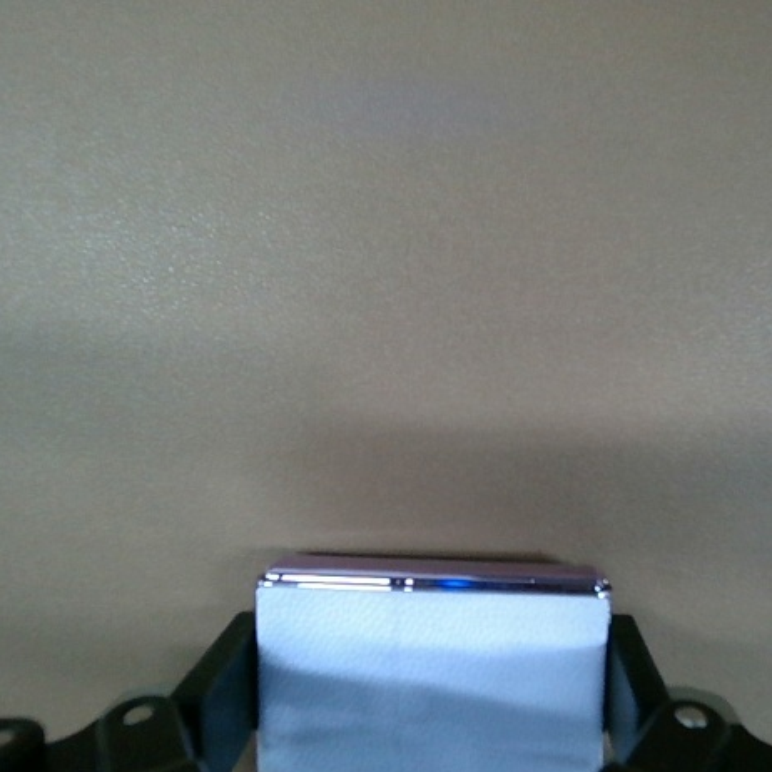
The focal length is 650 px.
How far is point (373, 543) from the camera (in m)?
0.150
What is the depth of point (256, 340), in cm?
14.6
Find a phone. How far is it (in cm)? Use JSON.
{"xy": [440, 680], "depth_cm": 13.6}
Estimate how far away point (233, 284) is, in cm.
14.5
